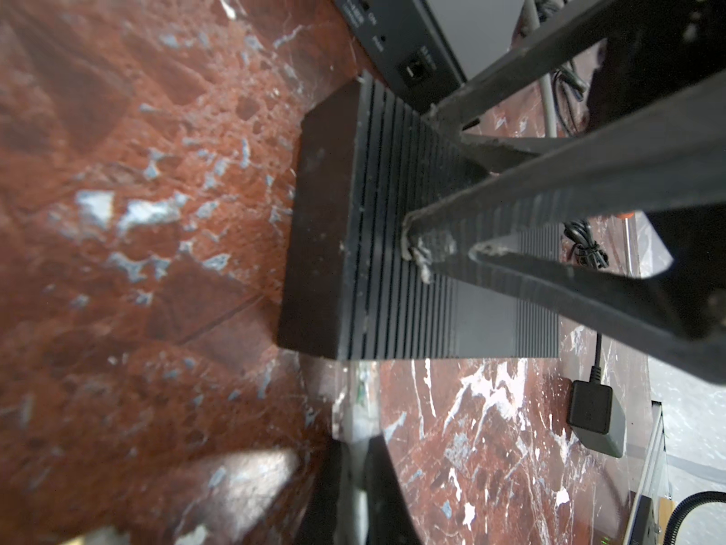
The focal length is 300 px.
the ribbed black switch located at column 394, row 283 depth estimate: 0.079 metres
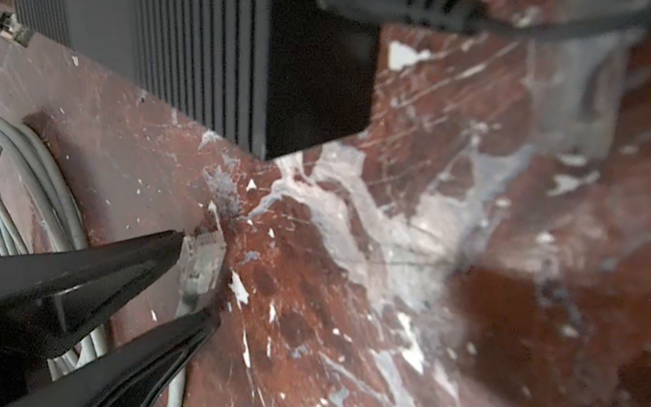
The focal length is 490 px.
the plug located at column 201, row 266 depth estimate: 0.160 metres
